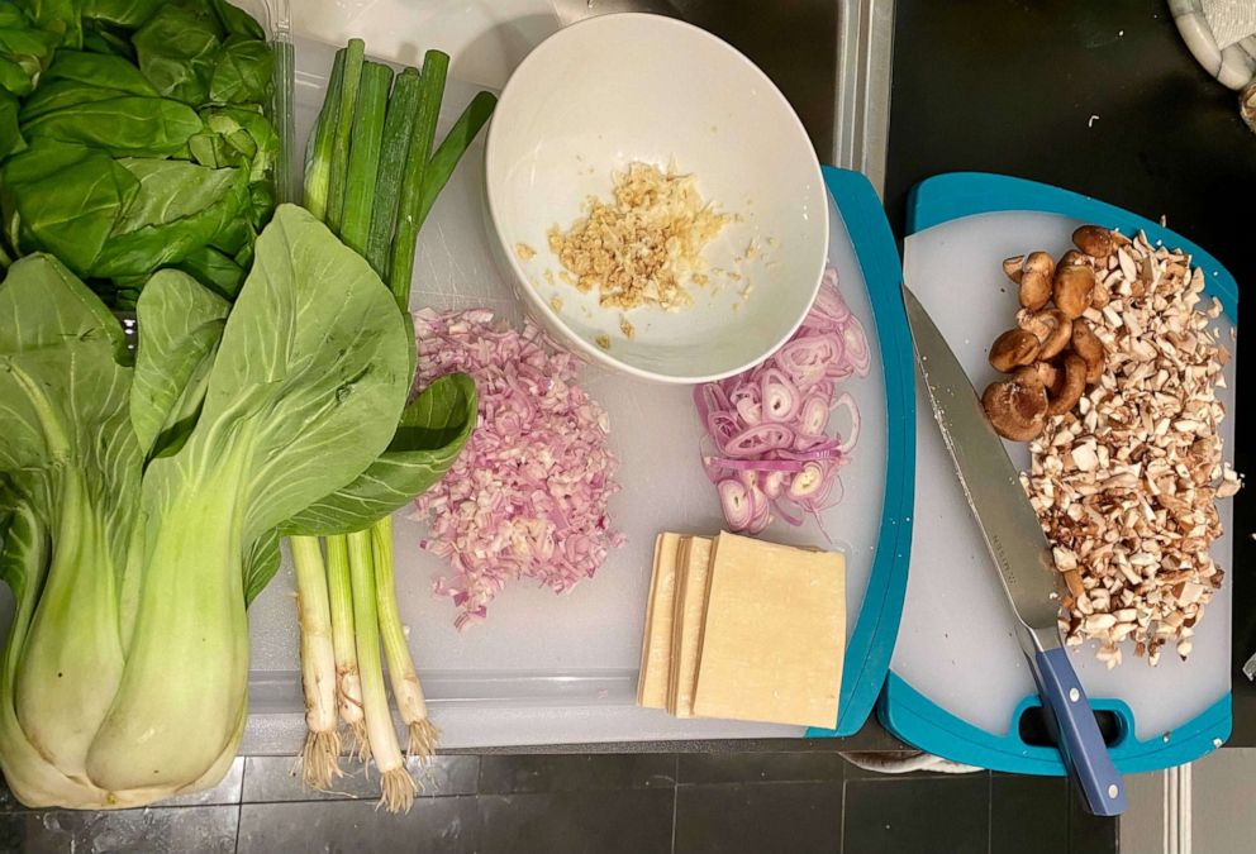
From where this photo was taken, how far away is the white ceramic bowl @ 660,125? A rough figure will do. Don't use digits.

Seventy-two centimetres.

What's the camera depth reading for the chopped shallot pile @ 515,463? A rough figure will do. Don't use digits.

Sixty-seven centimetres.

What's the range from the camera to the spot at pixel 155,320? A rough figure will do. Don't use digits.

Fifty-four centimetres.

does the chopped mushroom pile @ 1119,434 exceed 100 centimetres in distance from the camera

No.

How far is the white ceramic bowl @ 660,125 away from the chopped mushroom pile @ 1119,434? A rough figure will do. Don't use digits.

Thirty-three centimetres.

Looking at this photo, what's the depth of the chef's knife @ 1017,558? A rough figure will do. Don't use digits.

Seventy-nine centimetres.

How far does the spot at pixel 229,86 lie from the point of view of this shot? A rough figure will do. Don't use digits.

Fifty-seven centimetres.

